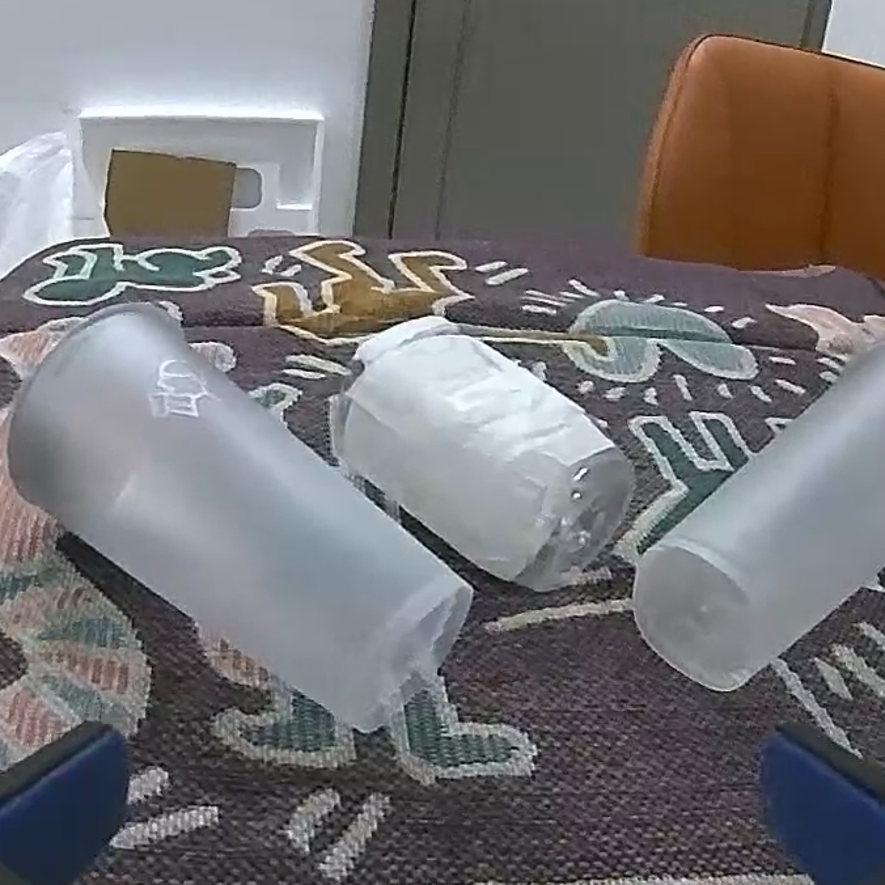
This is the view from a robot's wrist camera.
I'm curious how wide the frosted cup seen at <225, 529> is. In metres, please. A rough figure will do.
0.07
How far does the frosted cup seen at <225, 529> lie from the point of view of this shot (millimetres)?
283
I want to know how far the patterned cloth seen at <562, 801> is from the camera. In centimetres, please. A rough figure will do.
28
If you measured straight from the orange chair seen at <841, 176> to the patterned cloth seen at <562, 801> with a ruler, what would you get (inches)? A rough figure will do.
33
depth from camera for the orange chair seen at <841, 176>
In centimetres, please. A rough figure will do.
91
